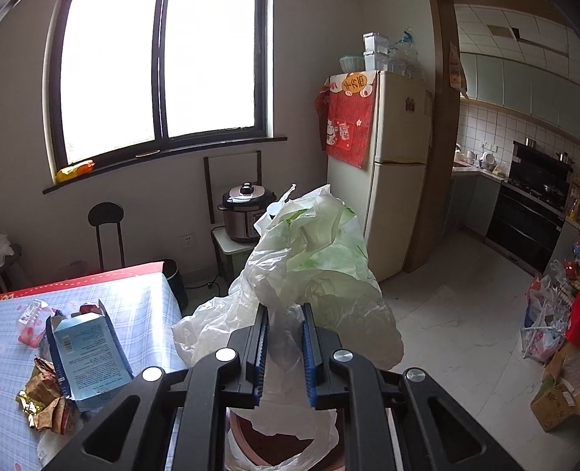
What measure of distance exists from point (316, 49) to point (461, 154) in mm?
2345

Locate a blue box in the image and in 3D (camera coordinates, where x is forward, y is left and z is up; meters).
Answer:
(88,351), at (0.254, 0.327, -0.185)

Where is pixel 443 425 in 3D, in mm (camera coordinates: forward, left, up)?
(43, -46, -55)

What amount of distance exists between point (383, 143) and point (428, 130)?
433mm

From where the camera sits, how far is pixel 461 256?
199.0 cm

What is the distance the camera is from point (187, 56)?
1.10 m

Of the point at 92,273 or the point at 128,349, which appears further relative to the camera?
the point at 92,273

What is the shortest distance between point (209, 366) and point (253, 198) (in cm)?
115.9

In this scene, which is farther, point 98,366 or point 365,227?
point 365,227

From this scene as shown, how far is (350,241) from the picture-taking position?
0.497ft

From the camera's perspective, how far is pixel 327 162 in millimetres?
1747

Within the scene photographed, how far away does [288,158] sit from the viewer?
1.60 meters

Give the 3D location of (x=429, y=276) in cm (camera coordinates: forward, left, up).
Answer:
(172.8, -114.3, -32.5)

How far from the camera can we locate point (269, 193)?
130.4 cm

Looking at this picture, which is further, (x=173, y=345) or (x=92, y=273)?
(x=92, y=273)

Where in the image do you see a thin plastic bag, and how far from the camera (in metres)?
(316, 261), 0.134 metres

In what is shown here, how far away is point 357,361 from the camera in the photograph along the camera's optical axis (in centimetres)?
7.0

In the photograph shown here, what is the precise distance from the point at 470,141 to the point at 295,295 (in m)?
3.73

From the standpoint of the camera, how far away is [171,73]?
3.621 ft

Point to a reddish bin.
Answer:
(284, 450)
